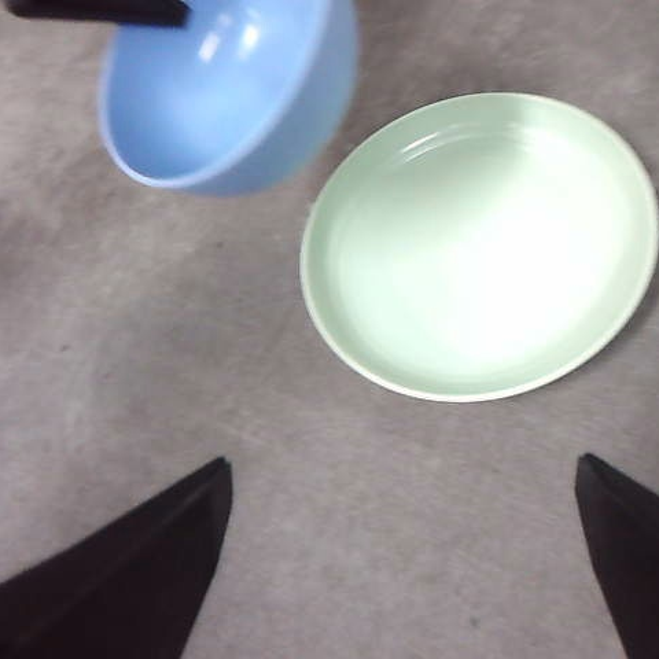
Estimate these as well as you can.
(1) Width of the plate please. Report lengths in centimetres. Tell me briefly.
Solution: Maybe 20.2 cm.
(2) I'd like to know the distance between the bowl at (221, 89) and the plate at (482, 247). Report lengths in centimetres. Tell me briefly.
Solution: About 16.9 cm.
(3) Range to the plate, in centimetres? Tell me briefly.
Solution: Close to 36.7 cm.
